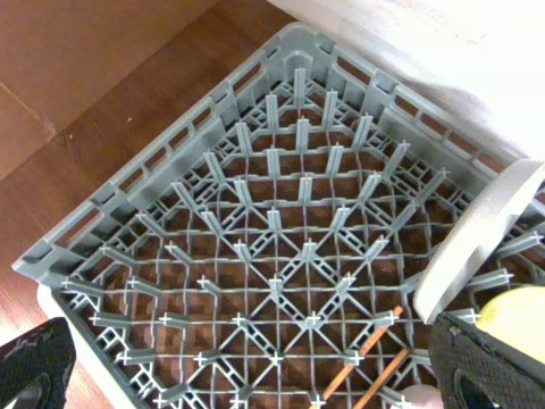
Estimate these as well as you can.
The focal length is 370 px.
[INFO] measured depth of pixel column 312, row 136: 53.1 cm.
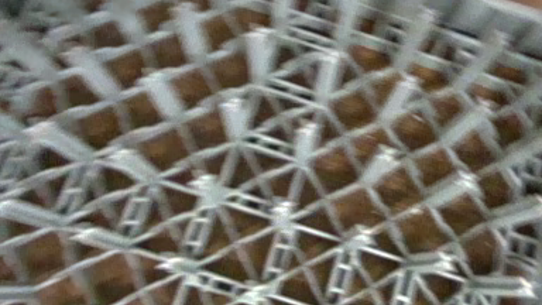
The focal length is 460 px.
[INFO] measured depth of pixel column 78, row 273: 35.1 cm.
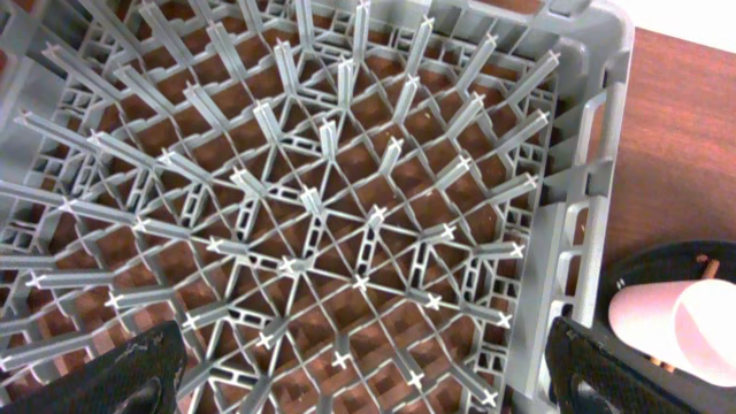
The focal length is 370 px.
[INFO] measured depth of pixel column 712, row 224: 38.8 cm.
